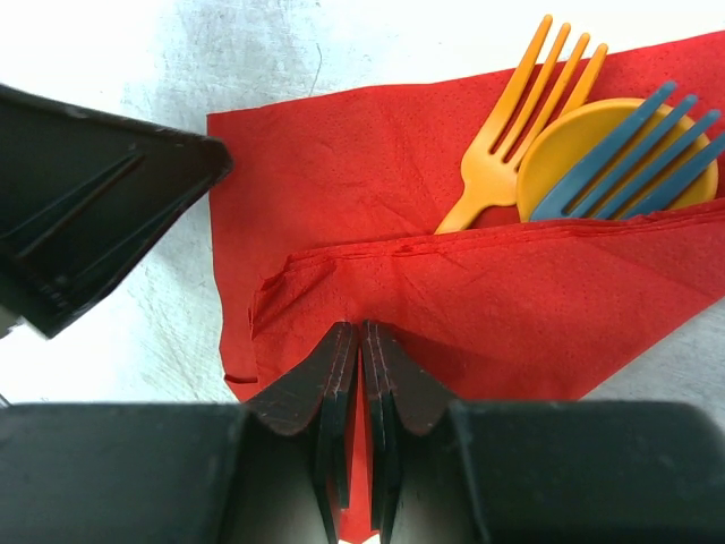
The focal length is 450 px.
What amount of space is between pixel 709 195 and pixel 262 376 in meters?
0.15

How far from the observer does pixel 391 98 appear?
5.58 inches

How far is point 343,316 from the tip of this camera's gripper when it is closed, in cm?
0.7

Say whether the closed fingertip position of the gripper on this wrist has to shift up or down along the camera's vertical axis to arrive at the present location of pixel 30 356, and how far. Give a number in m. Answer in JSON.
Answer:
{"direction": "down", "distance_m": 0.048}

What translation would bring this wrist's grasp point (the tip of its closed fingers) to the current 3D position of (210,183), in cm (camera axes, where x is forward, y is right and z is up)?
(1.5, -5.3, 5.1)

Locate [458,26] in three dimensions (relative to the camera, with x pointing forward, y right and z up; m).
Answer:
(0.131, 0.029, 0.072)

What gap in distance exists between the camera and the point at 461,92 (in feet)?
0.43

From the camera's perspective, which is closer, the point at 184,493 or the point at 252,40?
the point at 184,493

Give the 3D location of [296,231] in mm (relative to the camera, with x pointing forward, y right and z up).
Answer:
(170, -24, 15)

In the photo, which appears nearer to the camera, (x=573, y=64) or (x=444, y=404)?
(x=444, y=404)

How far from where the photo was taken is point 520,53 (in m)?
0.12

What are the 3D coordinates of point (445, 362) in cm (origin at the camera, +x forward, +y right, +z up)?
(13.4, 2.6, -2.7)

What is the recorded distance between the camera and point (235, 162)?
184 millimetres

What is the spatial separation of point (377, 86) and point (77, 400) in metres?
0.30

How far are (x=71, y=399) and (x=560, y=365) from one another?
1.083ft

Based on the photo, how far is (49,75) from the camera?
261mm

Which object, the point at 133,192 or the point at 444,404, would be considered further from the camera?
the point at 133,192

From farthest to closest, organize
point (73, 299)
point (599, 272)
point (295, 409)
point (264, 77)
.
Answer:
point (264, 77) > point (73, 299) > point (599, 272) > point (295, 409)

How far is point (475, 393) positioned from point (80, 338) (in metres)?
0.27

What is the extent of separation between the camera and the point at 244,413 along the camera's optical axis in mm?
34

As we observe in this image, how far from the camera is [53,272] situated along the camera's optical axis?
0.13 metres

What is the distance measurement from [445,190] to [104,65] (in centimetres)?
20.2

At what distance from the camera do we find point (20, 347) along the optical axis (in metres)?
0.35

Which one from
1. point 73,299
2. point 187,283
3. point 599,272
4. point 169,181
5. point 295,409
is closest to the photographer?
point 295,409

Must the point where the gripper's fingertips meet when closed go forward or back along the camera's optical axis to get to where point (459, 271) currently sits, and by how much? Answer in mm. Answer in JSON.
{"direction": "back", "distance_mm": 23}

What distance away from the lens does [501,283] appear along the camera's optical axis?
0.12m

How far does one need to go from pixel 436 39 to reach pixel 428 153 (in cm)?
3.4
